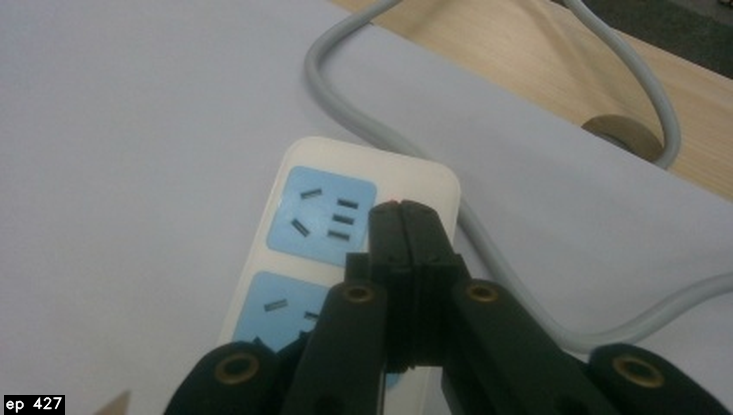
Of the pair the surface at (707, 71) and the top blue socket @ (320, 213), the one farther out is the surface at (707, 71).
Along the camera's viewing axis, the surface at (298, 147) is 15 centimetres out.
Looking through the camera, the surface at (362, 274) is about 9 centimetres away.
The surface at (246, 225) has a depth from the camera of 17 centimetres.
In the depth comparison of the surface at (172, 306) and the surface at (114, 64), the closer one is the surface at (172, 306).
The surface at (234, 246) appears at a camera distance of 17 centimetres.
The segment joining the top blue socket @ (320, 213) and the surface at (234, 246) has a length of 5 centimetres.
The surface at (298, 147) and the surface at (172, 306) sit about 9 centimetres from each other.
